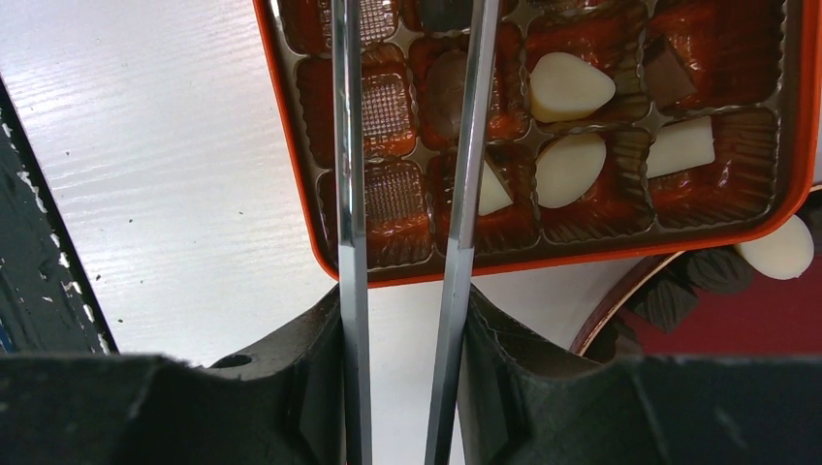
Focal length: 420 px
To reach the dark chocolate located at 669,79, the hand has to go right.
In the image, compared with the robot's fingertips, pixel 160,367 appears lower.
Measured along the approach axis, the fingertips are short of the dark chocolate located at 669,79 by 2.5 inches.
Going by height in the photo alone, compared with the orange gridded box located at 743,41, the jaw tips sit lower.
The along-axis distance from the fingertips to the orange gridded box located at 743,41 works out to 2.6 inches.
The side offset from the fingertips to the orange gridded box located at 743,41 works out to 4.8 inches to the right.
